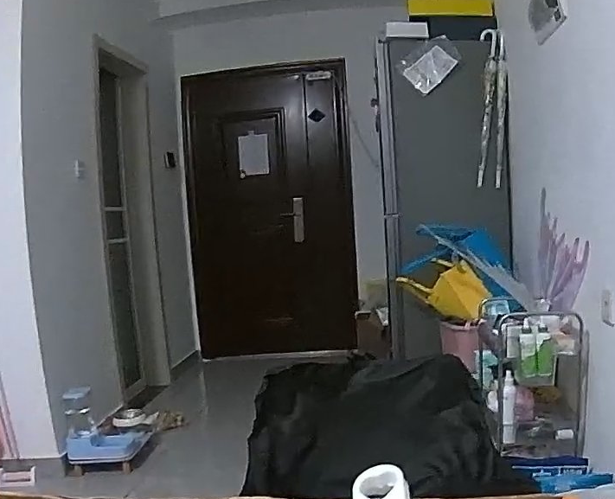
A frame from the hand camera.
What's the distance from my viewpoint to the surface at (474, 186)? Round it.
~275 cm

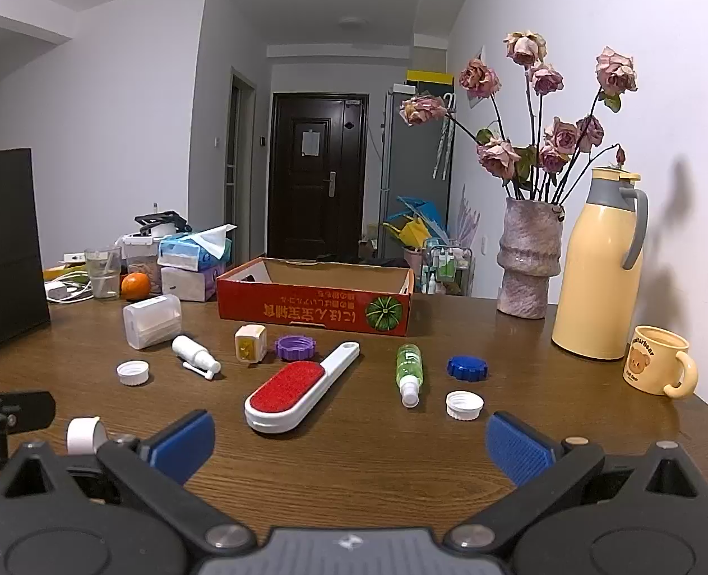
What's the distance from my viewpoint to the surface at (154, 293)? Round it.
~84 cm

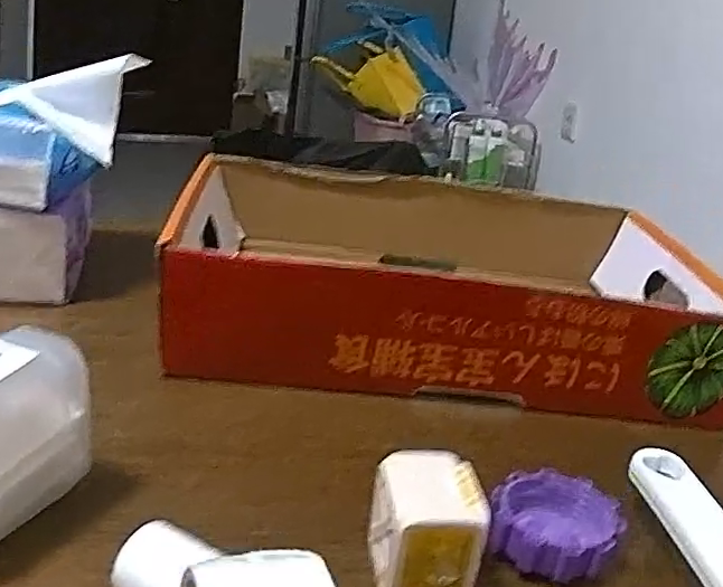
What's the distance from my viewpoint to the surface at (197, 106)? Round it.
~465 cm

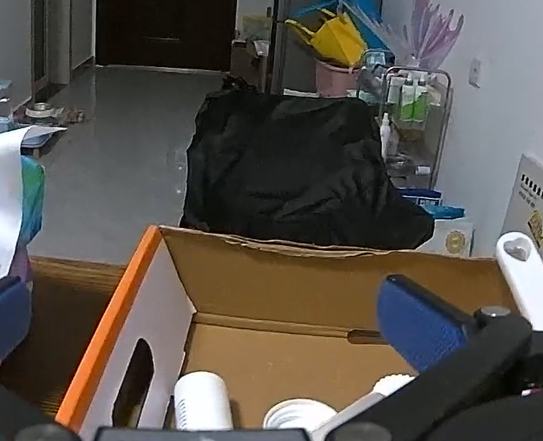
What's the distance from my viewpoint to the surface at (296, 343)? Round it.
~35 cm

